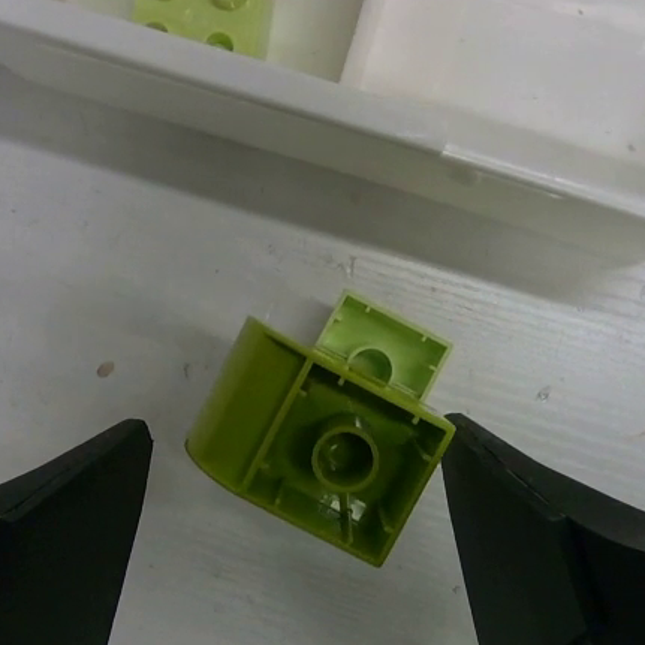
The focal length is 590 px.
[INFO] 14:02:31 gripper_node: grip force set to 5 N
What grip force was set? The grip force was set to 5 N.
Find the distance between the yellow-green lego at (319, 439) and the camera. 11.4 centimetres
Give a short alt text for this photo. Gripper over green toy blocks
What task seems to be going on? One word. Grasping
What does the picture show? Green toy blocks, seen from their hollow undersides, sit between two dark gripper fingers on a white surface, next to a white tray holding another green block.
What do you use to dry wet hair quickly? A hair dryer
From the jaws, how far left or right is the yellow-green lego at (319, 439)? right: 0.6 centimetres
